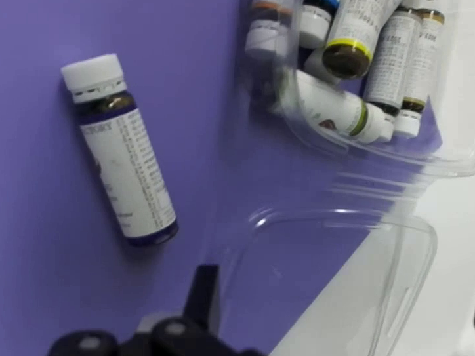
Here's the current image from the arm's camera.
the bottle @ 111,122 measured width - 2 cm
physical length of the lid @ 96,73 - 2 cm
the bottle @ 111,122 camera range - 19 cm
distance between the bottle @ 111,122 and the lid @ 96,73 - 2 cm
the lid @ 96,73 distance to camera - 18 cm
